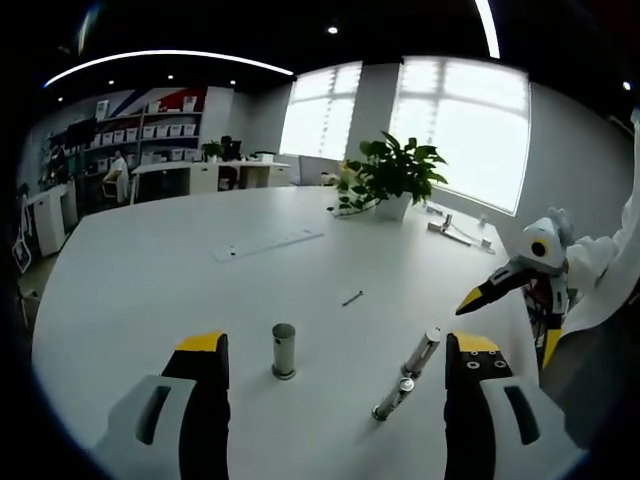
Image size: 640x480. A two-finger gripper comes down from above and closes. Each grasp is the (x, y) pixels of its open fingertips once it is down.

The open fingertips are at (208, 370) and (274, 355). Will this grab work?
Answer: No

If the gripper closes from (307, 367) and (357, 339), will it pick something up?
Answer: No

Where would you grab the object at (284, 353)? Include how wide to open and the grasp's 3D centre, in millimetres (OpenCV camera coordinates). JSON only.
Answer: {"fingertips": [[261, 350], [305, 352]], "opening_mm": 41, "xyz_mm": [-46, 100, 174]}

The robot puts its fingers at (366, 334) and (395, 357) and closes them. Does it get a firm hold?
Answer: No

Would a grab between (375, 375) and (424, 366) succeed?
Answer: No

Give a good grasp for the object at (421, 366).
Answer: [[407, 344], [437, 363]]

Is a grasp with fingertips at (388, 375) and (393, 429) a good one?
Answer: Yes

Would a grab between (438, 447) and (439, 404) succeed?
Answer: No

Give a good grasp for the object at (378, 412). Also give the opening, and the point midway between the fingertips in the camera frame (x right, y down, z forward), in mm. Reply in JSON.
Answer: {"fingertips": [[376, 389], [408, 412]], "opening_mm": 36, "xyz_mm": [50, 134, 138]}

